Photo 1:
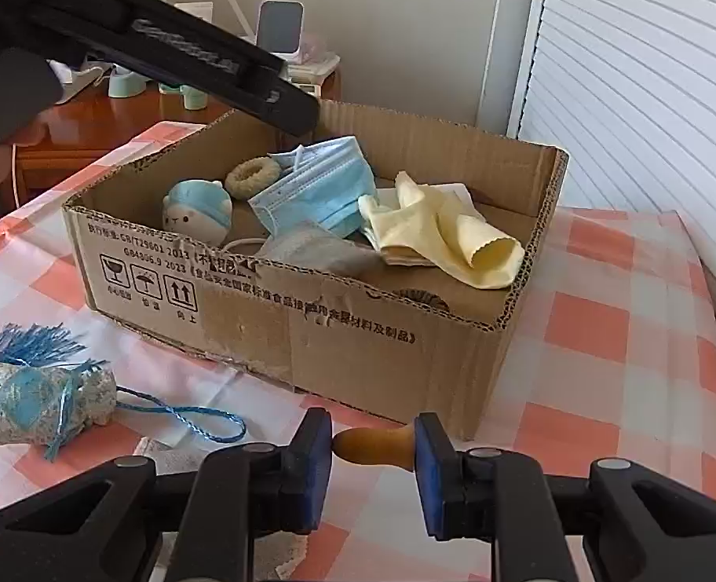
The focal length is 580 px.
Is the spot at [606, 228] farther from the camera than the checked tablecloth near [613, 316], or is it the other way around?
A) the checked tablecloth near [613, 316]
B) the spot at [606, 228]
B
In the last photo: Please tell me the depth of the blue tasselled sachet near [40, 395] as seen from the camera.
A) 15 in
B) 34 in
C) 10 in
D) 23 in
C
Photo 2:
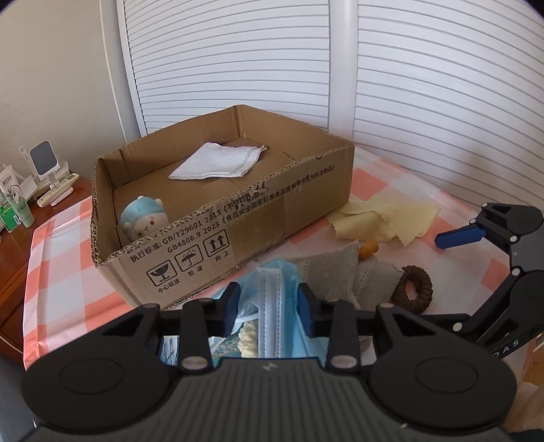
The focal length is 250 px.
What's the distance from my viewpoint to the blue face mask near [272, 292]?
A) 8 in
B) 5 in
B
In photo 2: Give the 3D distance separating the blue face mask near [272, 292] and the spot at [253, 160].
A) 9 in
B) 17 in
A
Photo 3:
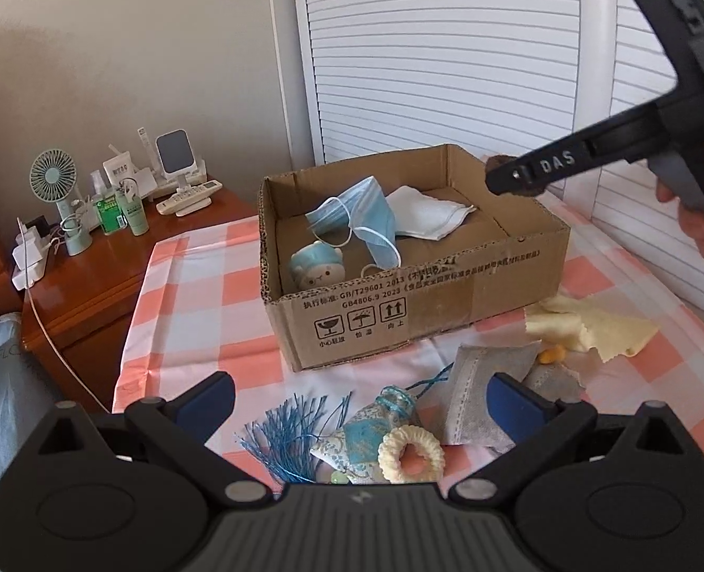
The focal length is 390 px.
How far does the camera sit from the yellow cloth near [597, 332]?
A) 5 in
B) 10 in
B
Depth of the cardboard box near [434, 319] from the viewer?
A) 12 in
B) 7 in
A
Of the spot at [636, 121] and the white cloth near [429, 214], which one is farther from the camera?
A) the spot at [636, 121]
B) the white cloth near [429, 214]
B
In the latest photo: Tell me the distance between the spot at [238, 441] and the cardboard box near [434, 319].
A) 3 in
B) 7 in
B
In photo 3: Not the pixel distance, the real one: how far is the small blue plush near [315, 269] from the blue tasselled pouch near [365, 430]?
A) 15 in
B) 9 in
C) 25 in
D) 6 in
D
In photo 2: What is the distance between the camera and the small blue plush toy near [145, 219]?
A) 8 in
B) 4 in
A
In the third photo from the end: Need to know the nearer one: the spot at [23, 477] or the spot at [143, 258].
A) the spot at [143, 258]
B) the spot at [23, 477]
B
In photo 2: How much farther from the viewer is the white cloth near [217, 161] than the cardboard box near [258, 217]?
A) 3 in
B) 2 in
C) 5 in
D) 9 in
C
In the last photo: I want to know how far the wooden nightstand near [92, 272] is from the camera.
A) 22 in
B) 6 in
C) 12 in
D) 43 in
A
